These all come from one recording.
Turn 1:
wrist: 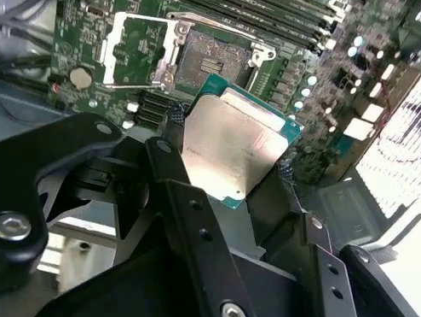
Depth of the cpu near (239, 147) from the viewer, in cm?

14.4 centimetres.

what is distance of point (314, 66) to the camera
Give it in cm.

31.9 centimetres.

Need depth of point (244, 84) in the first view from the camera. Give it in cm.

32.7 centimetres.

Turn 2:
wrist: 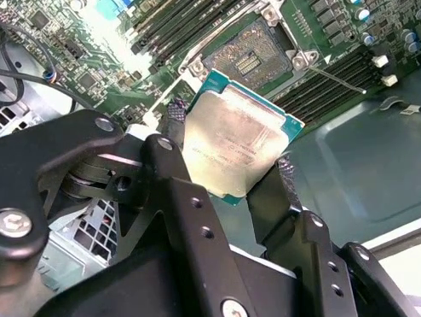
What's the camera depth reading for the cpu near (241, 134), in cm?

14.0 centimetres.

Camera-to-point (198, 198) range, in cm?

9.0 centimetres.

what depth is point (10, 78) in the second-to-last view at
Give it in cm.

33.7 centimetres.

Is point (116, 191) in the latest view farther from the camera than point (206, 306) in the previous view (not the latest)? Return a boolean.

True

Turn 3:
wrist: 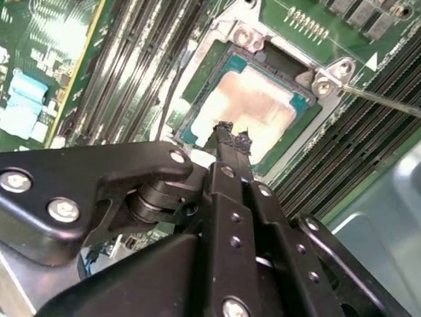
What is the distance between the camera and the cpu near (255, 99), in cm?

16.7 centimetres.

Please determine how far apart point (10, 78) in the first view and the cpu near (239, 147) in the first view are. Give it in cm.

29.9 centimetres.

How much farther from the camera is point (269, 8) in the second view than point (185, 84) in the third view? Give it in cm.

9.4 centimetres.

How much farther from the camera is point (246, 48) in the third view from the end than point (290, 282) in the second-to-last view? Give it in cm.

21.9 centimetres.

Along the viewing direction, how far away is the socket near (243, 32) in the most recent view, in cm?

15.4 centimetres.

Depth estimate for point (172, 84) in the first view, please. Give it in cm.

32.5 centimetres.

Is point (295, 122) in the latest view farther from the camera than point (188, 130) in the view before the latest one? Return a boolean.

True

